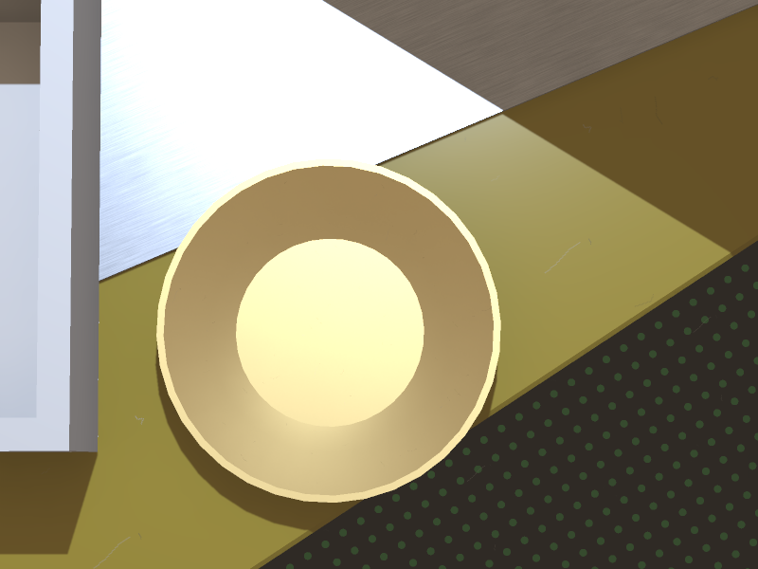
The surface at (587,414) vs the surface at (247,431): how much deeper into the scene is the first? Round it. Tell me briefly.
About 75 cm further away.
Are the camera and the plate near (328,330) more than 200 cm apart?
No.
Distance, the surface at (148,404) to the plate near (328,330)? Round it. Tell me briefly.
Approximately 8 cm.
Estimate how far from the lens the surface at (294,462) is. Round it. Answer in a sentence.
I'd say 83 cm.
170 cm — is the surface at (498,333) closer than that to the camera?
Yes.
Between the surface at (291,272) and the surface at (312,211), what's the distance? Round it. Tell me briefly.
Around 3 cm, point to point.
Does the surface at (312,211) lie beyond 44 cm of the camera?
Yes.
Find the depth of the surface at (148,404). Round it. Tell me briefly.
About 84 cm.
